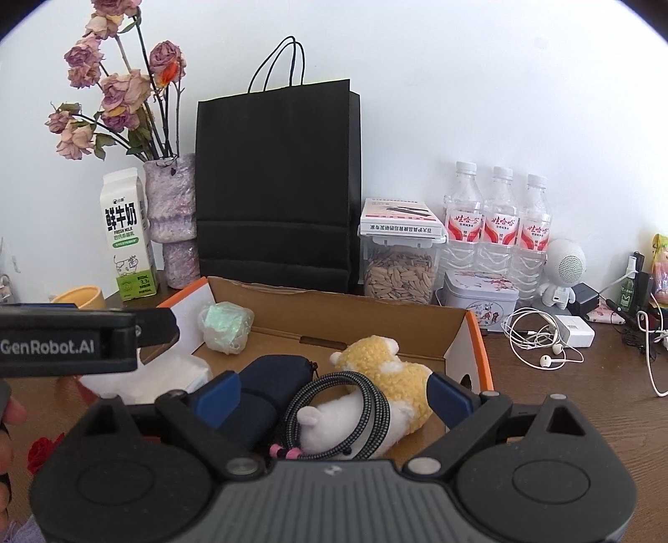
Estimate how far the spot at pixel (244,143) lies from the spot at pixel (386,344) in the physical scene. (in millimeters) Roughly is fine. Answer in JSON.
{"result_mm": 342}
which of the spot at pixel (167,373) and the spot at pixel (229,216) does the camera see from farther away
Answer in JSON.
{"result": "spot at pixel (229,216)"}
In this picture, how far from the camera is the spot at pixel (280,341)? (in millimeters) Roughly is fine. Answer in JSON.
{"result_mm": 382}
